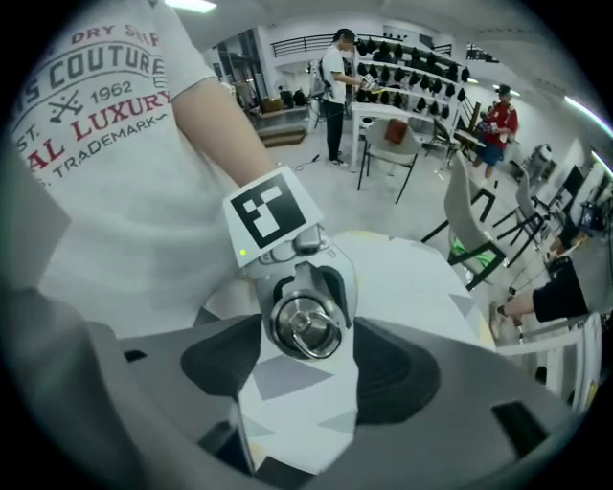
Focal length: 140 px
please estimate depth for the spot at pixel (264, 369)
=> Somewhere near 0.6 feet.
From the camera, how far is the spot at pixel (297, 156)?
=> The spot at pixel (297, 156) sits about 6.7 feet away.
Say the depth of the spot at pixel (232, 285).
=> About 0.9 feet from the camera.
The spot at pixel (285, 129) or the spot at pixel (351, 177), which one's closer?
=> The closer one is the spot at pixel (351, 177).
The spot at pixel (366, 192) and the spot at pixel (422, 223): which of them is farther from the lens?
=> The spot at pixel (366, 192) is the farther one.
How far is the spot at pixel (297, 156) away from the spot at pixel (285, 129)?
=> Looks like 4.3 feet.
